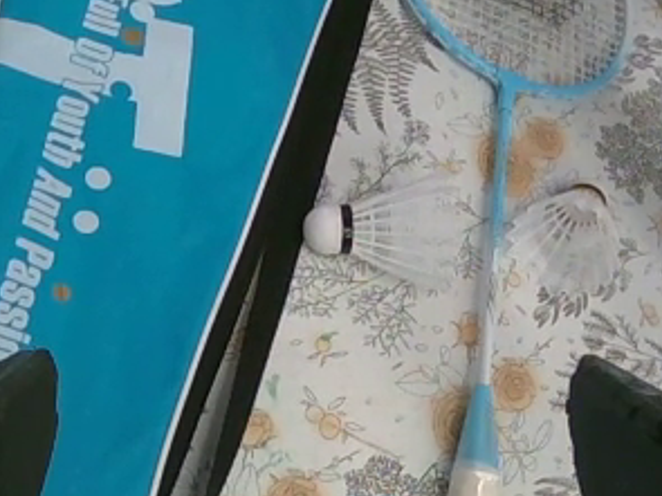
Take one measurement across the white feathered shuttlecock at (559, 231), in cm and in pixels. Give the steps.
Physical span ≈ 6.2 cm
Edge pixels: (547, 198), (581, 291)
Apparent span = √((581 − 547)² + (291 − 198)²) = 99 px
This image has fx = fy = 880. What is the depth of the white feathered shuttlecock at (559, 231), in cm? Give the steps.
Distance from the camera = focal length × physical span / apparent span = 880 × 6.2 / 99 = 55.1 cm
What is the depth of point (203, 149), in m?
0.448
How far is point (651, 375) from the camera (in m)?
0.525
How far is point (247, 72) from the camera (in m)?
0.476
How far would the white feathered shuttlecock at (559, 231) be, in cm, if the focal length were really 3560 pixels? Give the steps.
Distance from the camera = focal length × physical span / apparent span = 3560 × 6.2 / 99 = 222.9 cm
